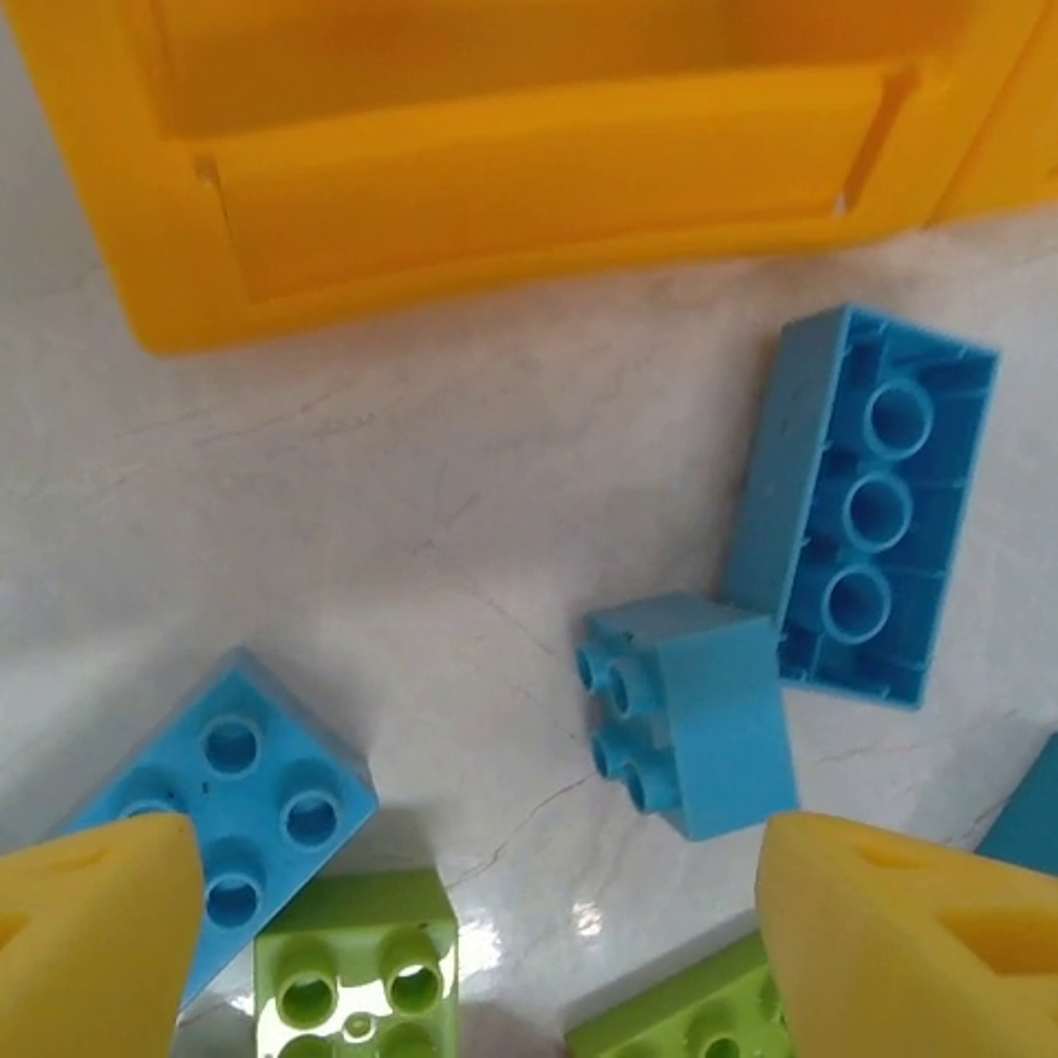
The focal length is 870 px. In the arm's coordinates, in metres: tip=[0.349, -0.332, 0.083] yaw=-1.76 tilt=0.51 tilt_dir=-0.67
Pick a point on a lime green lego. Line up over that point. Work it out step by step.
Lime green lego: pixel (358, 970)
Where the gripper would land: (391, 732)
Gap right in the image ≈ -0.009 m
Gap up in the image ≈ -0.033 m
Image right, in the arm's axes = (cos(yaw), sin(yaw)) = (cos(-1.76), sin(-1.76)) = (-0.188, -0.982)
Image up, in the arm's axes = (-sin(yaw), cos(yaw)) = (0.982, -0.188)
Move = gap right × image right + gap up × image up = -0.009 × (-0.188, -0.982) + (-0.033) × (0.982, -0.188) = (-0.031, 0.015) m
Goal = tip + move = (0.349, -0.332) + (-0.031, 0.015) = (0.318, -0.317) m
Distance to move = √((-0.031)² + 0.015²) = 0.034 m
Already lined up (within 0.02 m)? 0.034 ≥ 0.02, so no
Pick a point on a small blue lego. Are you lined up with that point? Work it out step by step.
Small blue lego: pixel (688, 710)
Where the gripper would land: (391, 732)
Gap right in the image ≈ 0.040 m
Gap up in the image ≈ 0.008 m
Image right, in the arm's axes = (cos(yaw), sin(yaw)) = (cos(-1.76), sin(-1.76)) = (-0.188, -0.982)
Image up, in the arm's axes = (-sin(yaw), cos(yaw)) = (0.982, -0.188)
Move = gap right × image right + gap up × image up = 0.040 × (-0.188, -0.982) + 0.008 × (0.982, -0.188) = (0.000, -0.041) m
Goal = tip + move = (0.349, -0.332) + (0.000, -0.041) = (0.349, -0.373) m
Distance to move = √(0.000² + (-0.041)²) = 0.041 m
Lined up (within 0.02 m)? 0.041 ≥ 0.02, so no
